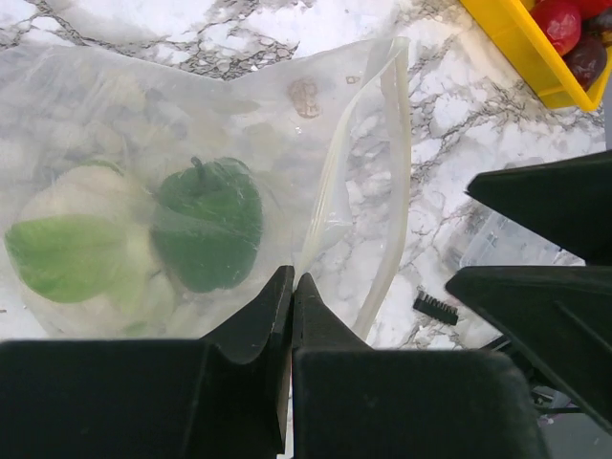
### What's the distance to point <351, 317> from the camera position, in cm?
Roughly 42.4 cm.

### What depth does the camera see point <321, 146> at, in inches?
Roughly 14.7 in.

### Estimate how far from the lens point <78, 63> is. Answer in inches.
Roughly 11.4 in.

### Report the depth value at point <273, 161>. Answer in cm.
Roughly 36.3 cm.

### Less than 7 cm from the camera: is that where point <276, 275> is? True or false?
False.

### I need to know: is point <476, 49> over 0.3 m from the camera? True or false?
True.

